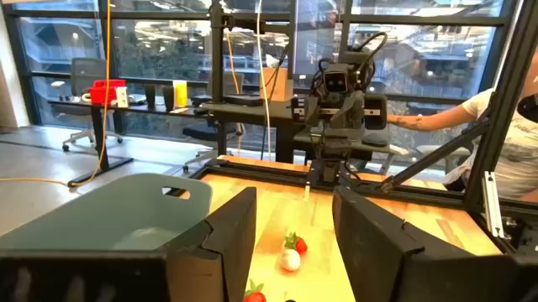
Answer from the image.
Query: Measured only along the gripper's pointing direction, how far away from the fingertips is the strawberry @ [296, 243]? A rough figure will do. Write numbers in words.
Result: Thirty-two centimetres
Query: Determine the vertical component, in the gripper camera image, of the strawberry @ [296, 243]'s offset from the gripper's pointing line. A rough figure will do. Write numbers in words.
Result: Down twenty-seven centimetres
